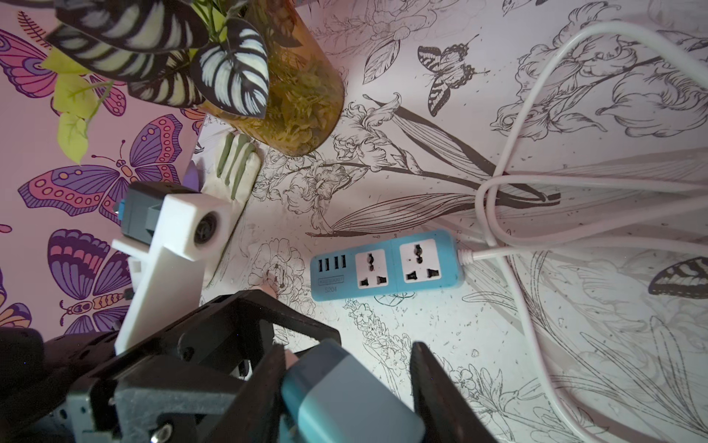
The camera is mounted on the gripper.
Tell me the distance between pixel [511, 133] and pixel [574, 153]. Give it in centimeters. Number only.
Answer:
5.1
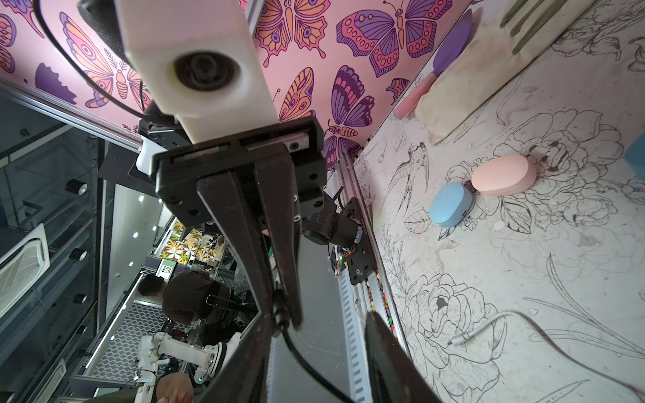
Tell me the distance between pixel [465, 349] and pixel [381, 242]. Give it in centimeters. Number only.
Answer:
20.4
